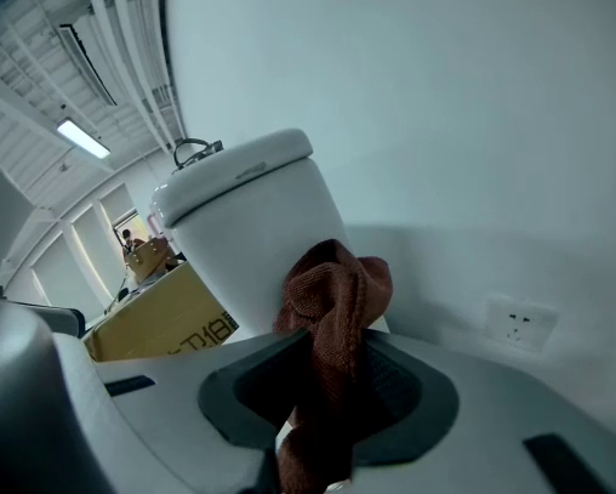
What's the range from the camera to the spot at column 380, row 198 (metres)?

0.223

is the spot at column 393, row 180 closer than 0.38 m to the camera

Yes.

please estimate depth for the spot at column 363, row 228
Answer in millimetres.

287

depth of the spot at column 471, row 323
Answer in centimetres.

18.9

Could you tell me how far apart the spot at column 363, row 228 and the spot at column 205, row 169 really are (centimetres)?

24.2

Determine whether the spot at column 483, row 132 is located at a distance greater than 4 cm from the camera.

Yes.

